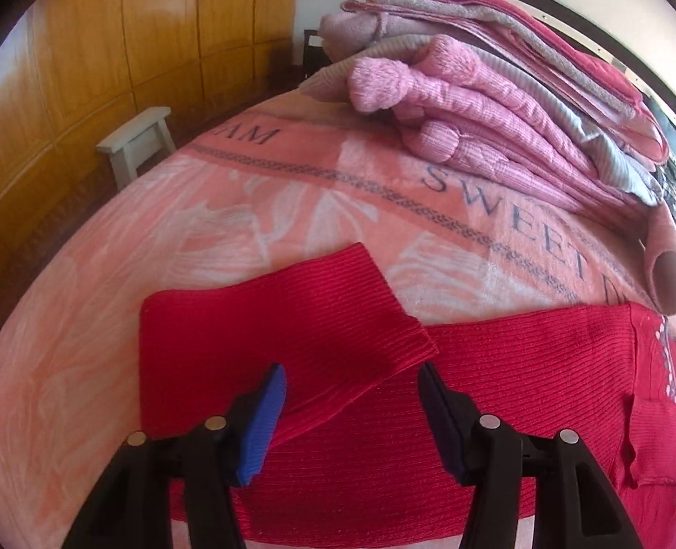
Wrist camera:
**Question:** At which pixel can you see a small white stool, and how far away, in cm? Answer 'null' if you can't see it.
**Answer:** (137, 138), 77.8 cm

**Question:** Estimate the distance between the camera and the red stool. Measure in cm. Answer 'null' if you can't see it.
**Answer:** null

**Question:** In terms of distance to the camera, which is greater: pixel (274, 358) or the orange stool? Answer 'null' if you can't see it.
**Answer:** null

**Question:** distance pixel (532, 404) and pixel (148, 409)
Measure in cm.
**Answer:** about 20.6 cm

